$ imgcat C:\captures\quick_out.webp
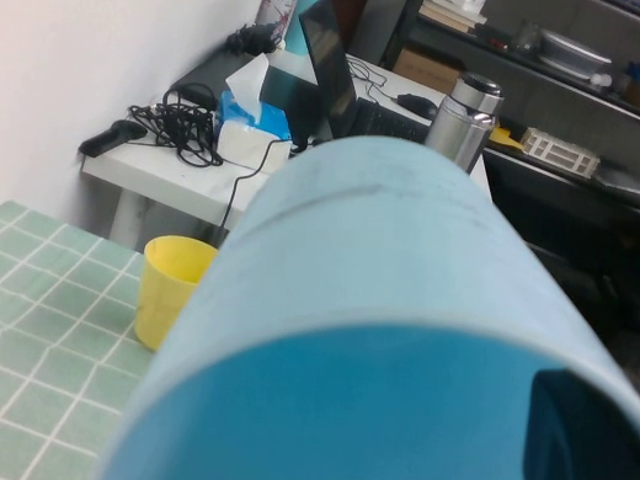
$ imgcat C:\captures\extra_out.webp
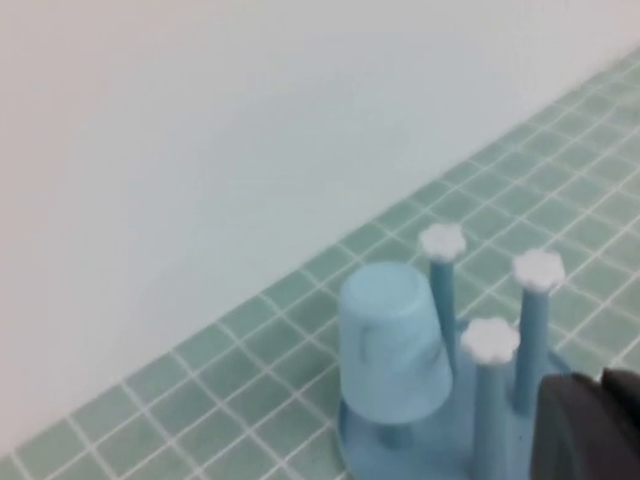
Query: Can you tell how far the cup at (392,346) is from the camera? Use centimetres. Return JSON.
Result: {"value_cm": 46.2}
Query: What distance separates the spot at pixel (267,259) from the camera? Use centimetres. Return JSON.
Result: {"value_cm": 66.3}
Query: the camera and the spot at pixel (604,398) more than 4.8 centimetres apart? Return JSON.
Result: {"value": true}
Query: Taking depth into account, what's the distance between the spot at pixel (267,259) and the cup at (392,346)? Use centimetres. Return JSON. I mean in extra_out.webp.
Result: {"value_cm": 22.6}
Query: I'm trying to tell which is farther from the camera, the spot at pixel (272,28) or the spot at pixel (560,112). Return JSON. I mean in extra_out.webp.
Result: {"value": "spot at pixel (560,112)"}
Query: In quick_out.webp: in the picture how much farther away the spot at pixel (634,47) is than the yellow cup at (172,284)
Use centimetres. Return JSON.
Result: {"value_cm": 243.1}
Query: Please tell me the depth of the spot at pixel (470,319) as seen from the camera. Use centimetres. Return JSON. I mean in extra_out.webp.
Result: {"value_cm": 62.7}
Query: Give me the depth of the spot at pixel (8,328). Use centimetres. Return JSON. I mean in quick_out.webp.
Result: {"value_cm": 60.9}
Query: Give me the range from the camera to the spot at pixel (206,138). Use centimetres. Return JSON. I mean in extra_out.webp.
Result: {"value_cm": 55.3}
